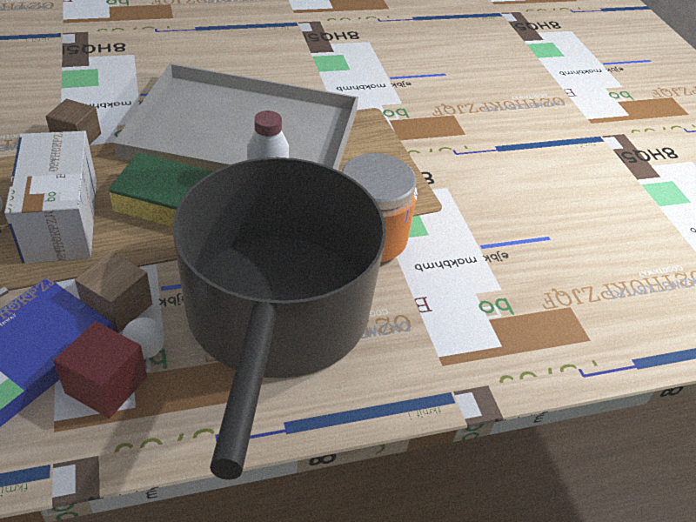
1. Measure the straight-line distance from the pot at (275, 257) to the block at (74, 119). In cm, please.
roughly 31.6cm
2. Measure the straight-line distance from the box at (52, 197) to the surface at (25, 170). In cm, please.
roughly 5.5cm
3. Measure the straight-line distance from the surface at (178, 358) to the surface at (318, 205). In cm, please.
roughly 21.9cm
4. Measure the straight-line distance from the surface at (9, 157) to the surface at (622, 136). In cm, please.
roughly 83.4cm
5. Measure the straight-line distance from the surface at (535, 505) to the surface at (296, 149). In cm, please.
roughly 84.2cm
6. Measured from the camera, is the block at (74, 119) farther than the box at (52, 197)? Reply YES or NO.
YES
